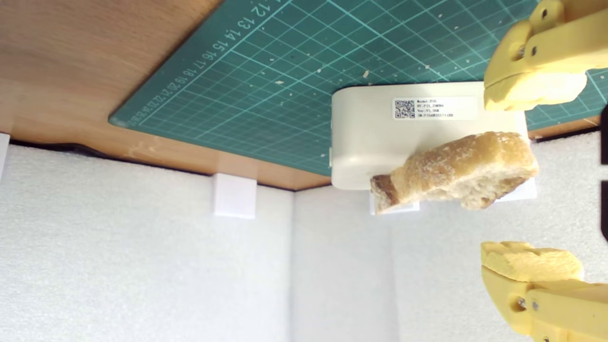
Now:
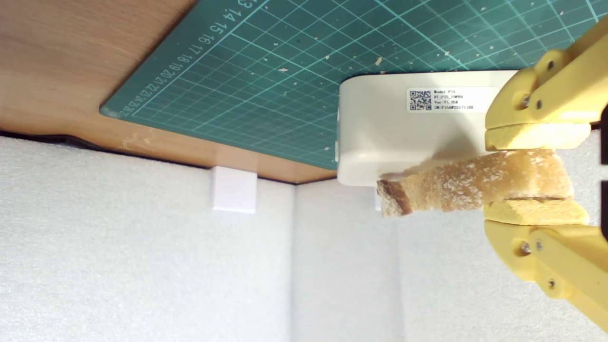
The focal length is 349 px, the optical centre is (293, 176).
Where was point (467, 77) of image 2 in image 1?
[447, 88]
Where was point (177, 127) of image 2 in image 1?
[181, 135]
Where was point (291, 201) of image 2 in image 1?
[290, 207]
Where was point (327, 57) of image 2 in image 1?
[318, 70]
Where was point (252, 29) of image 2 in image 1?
[251, 46]
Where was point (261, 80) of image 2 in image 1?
[260, 92]
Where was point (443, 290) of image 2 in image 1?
[435, 291]
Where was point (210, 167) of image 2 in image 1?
[211, 174]
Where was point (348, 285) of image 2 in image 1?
[345, 287]
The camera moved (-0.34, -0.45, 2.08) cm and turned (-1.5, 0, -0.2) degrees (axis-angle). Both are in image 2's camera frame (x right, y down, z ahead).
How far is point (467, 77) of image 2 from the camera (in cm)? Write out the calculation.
Same point in image 1: (447, 88)
Lens distortion: small
Without the rotation = (447, 88) rotated by (1.5, 0, 0.2) degrees = (448, 79)
Shift in x = 448 - 467 = -19 px
Pixels from centre = 448 - 293 = 155 px
Depth = (focal length * move right - pixels from centre * move ahead) / shift = (349 * (-0.34) - 155 * 2.08) / (-19) = (-118.66 - 322.4) / (-19) = -441.06 / (-19) = 23.2 cm
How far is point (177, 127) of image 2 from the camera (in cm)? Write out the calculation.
Same point in image 1: (181, 135)
Lens distortion: small
Without the rotation = (181, 135) rotated by (1.5, 0, 0.2) degrees = (181, 125)
Shift in x = 181 - 177 = 4 px, too small to triangulate
Estimated depth ~ 36.7 cm
